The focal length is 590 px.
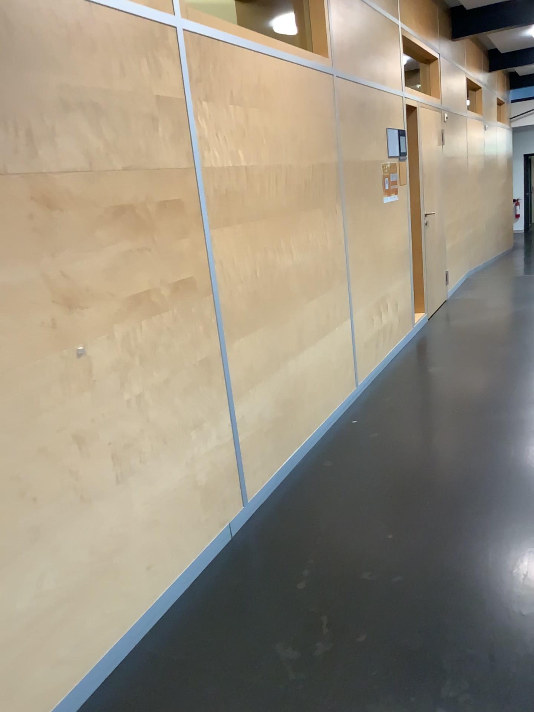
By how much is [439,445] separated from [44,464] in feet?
7.19

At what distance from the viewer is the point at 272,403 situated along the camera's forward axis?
9.69 feet

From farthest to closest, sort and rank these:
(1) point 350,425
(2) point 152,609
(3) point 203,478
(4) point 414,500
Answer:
(1) point 350,425 → (4) point 414,500 → (3) point 203,478 → (2) point 152,609

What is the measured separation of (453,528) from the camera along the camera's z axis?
242 centimetres

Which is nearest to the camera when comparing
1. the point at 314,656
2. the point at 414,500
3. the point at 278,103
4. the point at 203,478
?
the point at 314,656

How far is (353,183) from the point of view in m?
3.96

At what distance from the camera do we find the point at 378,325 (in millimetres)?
4477

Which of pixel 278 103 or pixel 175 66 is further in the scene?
pixel 278 103

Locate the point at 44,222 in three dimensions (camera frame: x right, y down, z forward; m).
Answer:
(-0.61, -0.35, 1.64)

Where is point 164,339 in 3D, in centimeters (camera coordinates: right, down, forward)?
(-37, -3, 214)

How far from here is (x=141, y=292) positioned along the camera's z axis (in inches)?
79.4

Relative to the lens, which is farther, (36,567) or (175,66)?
(175,66)

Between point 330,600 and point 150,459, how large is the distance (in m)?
0.81

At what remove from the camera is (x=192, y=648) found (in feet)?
6.38

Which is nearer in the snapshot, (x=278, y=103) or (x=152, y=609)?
(x=152, y=609)

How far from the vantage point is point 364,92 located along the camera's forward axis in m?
4.06

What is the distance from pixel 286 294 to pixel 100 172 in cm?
139

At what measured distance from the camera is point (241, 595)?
7.13 feet

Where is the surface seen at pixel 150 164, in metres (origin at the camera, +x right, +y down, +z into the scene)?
(-0.40, -0.64, 2.05)

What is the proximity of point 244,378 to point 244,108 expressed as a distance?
47.6 inches

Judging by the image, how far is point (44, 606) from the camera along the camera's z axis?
1.67m

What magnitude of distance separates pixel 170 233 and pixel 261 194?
78 cm

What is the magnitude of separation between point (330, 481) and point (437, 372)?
5.48ft
